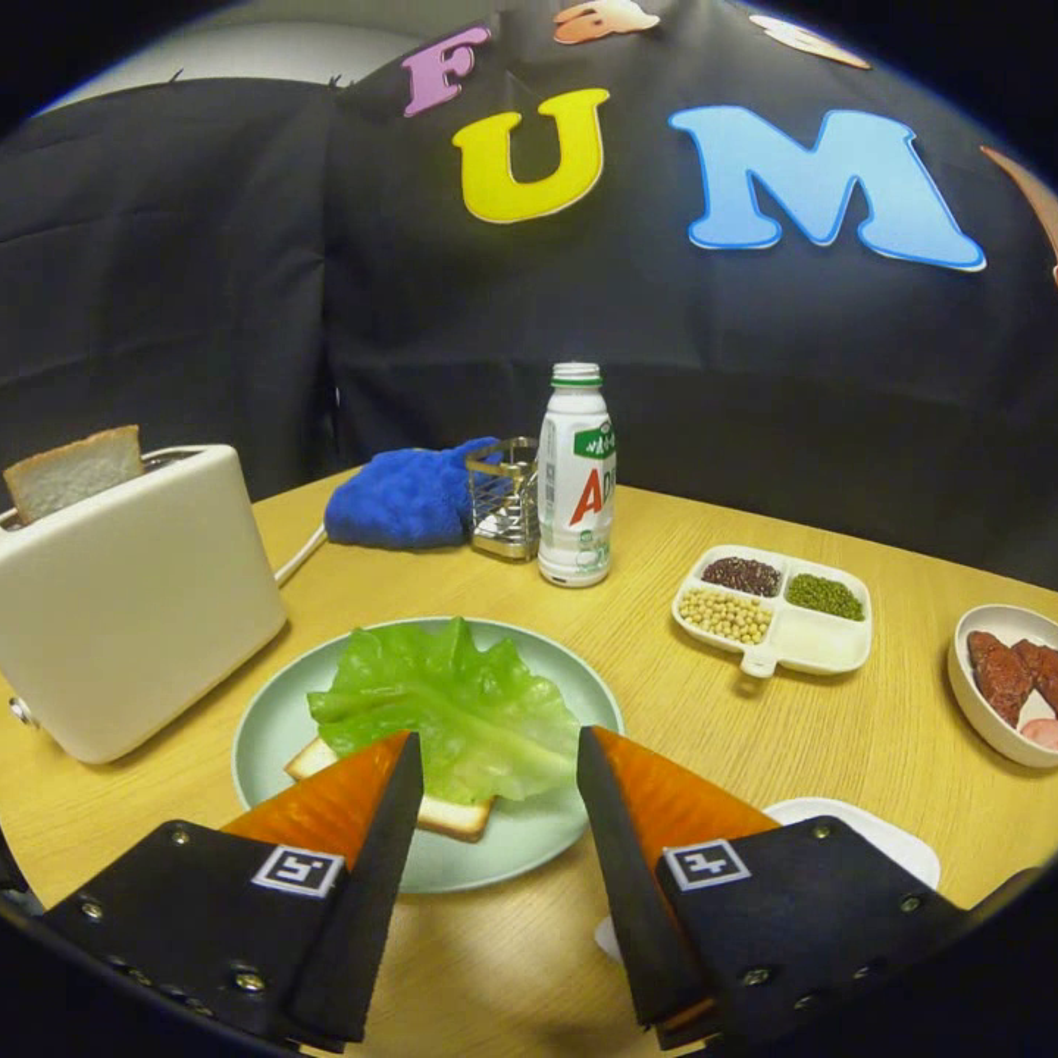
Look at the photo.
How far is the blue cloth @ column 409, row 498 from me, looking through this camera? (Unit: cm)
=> 49.1 cm.
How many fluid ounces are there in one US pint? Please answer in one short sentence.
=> There are 16 US fluid ounces in one US pint.
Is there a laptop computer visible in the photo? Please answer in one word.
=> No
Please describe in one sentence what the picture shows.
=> A two-jawed gripper is positioned over a pale green plate holding bread and a lettuce leaf, with a toaster, a bottle, a divided dish of beans and other items nearby.
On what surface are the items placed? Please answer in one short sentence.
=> The items are placed on a light wooden table.
